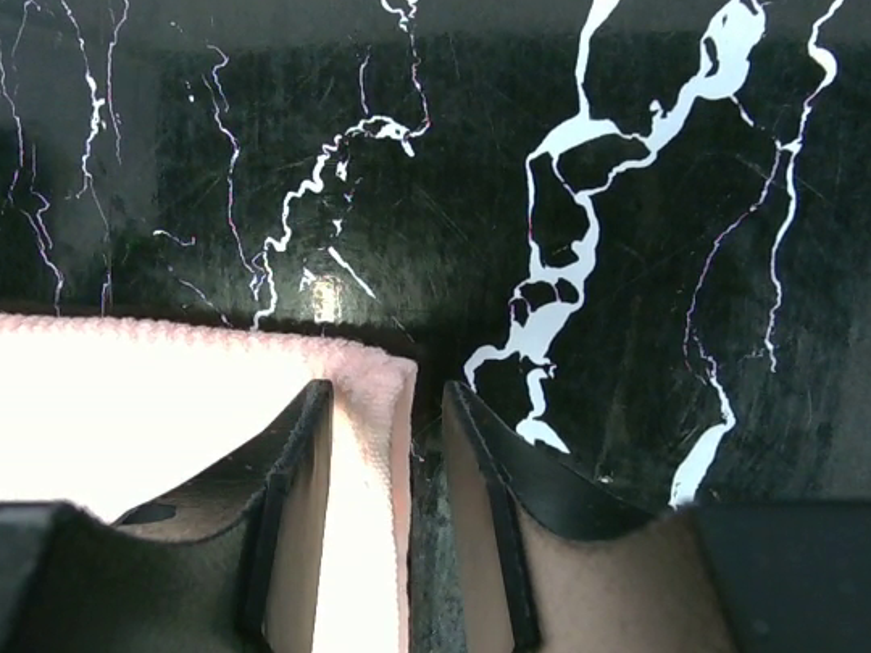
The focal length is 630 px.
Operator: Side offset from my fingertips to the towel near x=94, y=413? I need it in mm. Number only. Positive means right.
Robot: -83
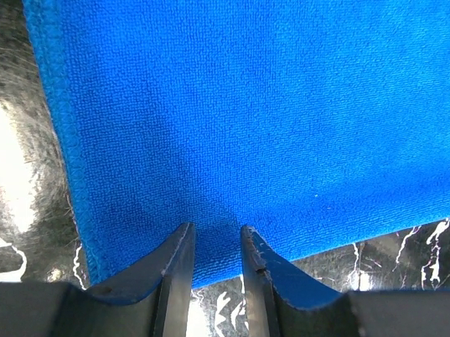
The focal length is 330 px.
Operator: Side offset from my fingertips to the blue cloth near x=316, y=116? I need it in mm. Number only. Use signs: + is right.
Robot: 50
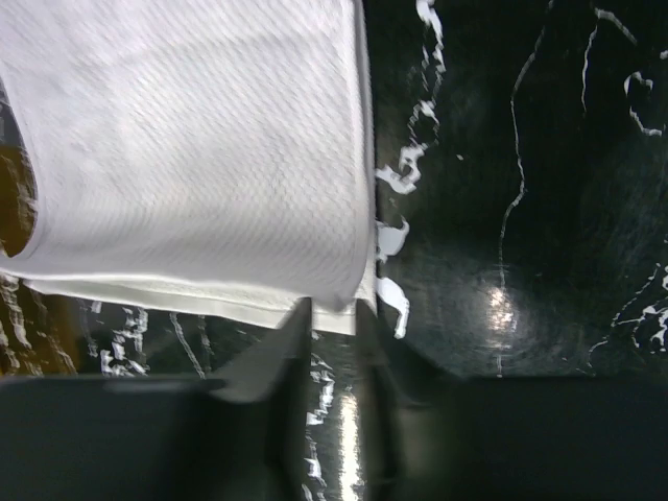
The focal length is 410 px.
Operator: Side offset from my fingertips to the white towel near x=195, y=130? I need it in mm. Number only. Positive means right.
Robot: -73
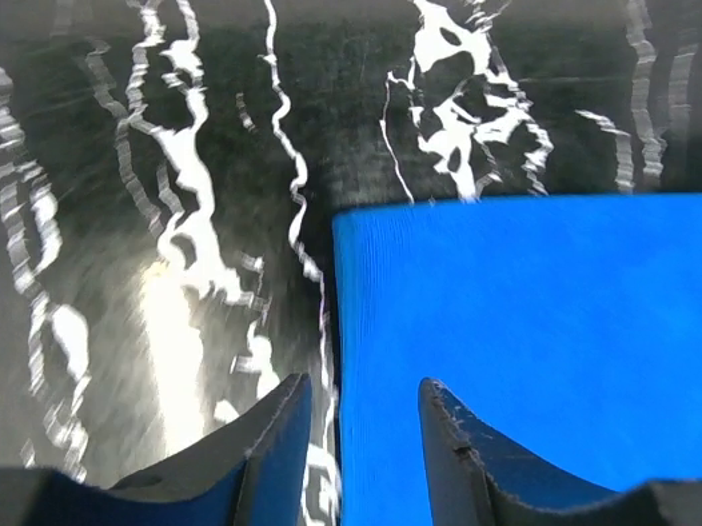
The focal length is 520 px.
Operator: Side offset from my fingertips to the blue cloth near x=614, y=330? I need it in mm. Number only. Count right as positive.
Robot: 107
